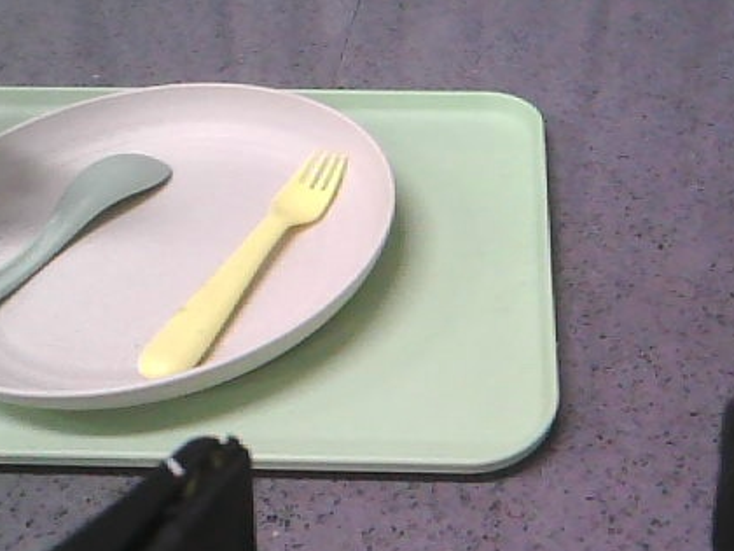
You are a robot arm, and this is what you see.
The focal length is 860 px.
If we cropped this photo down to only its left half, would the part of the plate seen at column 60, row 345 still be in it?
yes
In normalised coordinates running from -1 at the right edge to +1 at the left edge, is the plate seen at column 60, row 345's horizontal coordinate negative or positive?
positive
